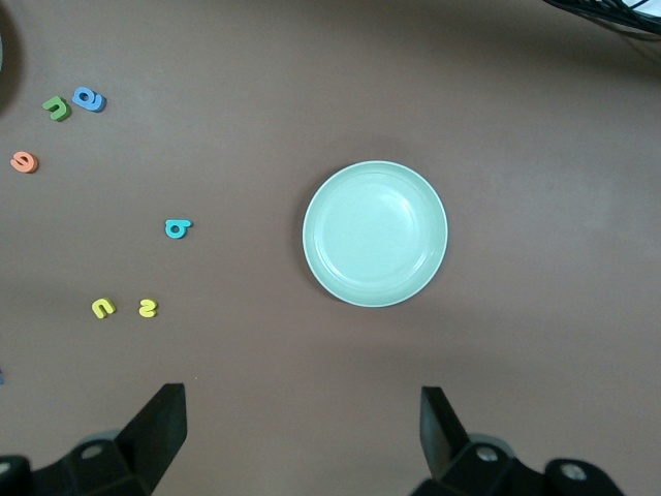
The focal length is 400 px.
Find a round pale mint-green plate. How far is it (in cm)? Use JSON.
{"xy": [375, 224], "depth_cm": 55.6}
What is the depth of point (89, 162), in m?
0.519
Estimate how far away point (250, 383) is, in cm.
57.9
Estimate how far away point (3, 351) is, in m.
0.542
